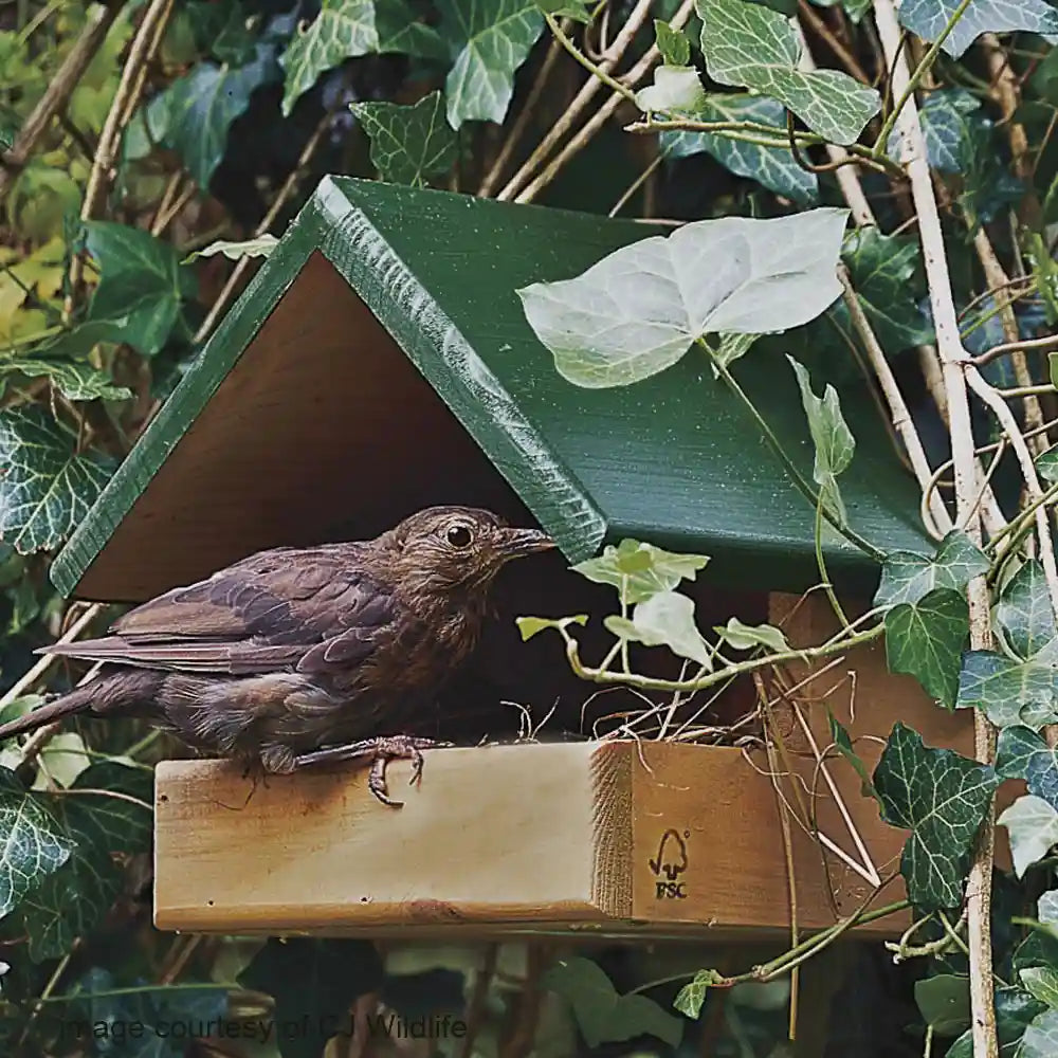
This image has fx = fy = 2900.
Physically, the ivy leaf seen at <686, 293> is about 9.6 centimeters in length.
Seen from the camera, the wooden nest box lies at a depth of 97.7 centimeters.
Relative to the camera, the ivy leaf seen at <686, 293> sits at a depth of 89.4 centimeters.
